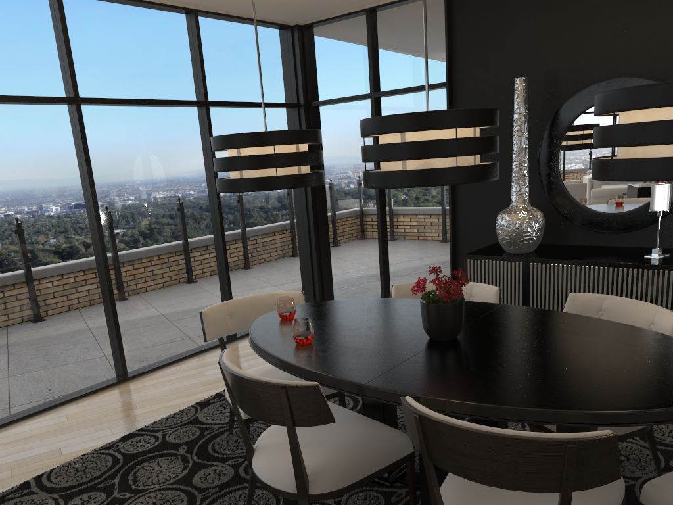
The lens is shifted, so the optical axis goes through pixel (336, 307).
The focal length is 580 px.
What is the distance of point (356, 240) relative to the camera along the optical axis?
5.65m

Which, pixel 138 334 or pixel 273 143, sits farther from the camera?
pixel 138 334

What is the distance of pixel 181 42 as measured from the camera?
4535 mm

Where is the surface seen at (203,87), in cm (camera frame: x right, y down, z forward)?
(-107, -178, 468)

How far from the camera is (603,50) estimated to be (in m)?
3.96

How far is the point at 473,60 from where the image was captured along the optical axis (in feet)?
14.9

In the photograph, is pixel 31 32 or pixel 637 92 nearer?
pixel 637 92

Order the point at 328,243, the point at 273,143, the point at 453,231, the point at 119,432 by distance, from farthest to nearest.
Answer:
1. the point at 328,243
2. the point at 453,231
3. the point at 119,432
4. the point at 273,143

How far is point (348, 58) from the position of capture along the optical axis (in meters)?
5.21

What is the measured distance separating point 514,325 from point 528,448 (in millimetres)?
1109

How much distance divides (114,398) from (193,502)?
167cm

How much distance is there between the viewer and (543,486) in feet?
5.20

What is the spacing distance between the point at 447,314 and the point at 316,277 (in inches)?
144

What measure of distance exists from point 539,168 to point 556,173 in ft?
0.43

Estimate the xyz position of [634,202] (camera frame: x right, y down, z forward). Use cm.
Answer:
(208, -74, 406)

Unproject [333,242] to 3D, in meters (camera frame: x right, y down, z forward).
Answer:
(-0.03, -0.66, 5.83)

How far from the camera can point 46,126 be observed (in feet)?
12.6

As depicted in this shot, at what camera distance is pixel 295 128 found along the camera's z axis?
5.60 metres

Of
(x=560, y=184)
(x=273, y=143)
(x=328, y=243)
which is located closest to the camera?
(x=273, y=143)

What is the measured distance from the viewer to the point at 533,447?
1.53 meters

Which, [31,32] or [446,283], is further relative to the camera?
[31,32]

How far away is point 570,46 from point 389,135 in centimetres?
266

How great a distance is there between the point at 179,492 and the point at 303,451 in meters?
0.89
